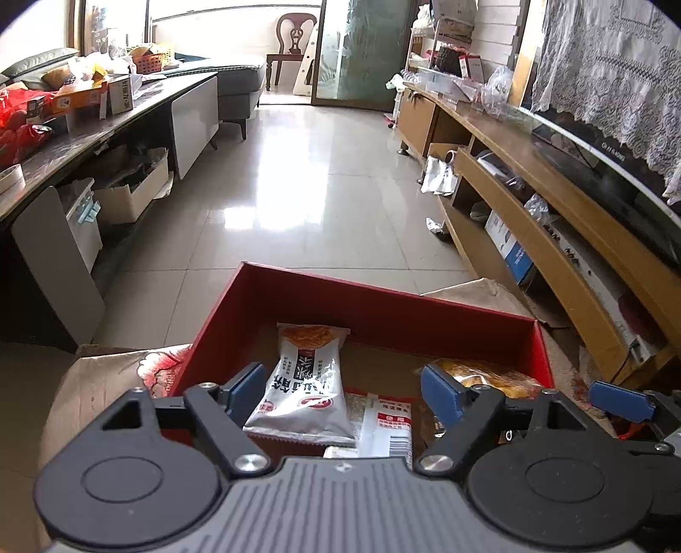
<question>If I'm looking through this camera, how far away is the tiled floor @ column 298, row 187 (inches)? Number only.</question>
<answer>43.6</answer>
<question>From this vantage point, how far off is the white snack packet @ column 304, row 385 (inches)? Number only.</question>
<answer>8.8</answer>
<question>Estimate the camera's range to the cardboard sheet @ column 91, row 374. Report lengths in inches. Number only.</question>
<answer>9.1</answer>
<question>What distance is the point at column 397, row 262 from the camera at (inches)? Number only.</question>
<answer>33.3</answer>
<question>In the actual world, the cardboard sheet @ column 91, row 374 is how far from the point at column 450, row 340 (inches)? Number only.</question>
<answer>13.9</answer>
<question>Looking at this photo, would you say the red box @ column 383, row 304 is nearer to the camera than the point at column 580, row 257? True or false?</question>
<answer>true</answer>
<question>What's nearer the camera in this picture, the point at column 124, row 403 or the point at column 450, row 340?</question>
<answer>point at column 124, row 403</answer>
